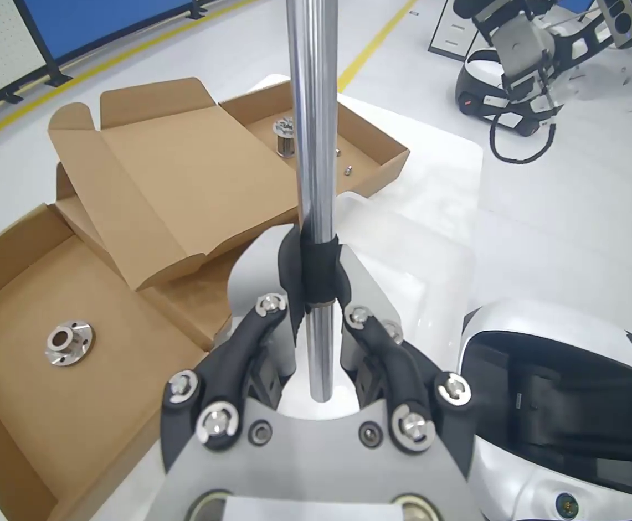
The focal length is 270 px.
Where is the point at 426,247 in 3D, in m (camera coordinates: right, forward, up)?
(0.152, 0.371, 0.018)

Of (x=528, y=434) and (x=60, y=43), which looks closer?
(x=528, y=434)

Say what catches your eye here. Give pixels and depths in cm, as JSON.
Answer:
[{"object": "rod", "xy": [312, 94], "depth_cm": 8.9}]

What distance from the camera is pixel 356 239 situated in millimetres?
440

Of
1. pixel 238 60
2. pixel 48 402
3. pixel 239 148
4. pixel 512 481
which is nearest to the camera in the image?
pixel 48 402

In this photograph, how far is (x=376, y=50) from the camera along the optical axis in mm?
2150

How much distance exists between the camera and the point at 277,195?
37.9 centimetres

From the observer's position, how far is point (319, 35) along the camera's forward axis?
80mm

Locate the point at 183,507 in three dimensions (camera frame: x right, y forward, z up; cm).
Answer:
(-2.6, 5.0, -5.0)

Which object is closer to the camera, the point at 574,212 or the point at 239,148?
the point at 239,148

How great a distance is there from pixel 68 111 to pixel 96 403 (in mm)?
408

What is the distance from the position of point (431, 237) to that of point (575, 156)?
78.06 inches

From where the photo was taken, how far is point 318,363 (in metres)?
0.150

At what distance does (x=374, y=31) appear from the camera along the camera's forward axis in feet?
7.691

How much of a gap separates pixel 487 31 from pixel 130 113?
50.8cm

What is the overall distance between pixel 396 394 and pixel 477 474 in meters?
0.724

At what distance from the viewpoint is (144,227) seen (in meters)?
0.285

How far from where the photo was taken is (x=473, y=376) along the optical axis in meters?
0.703
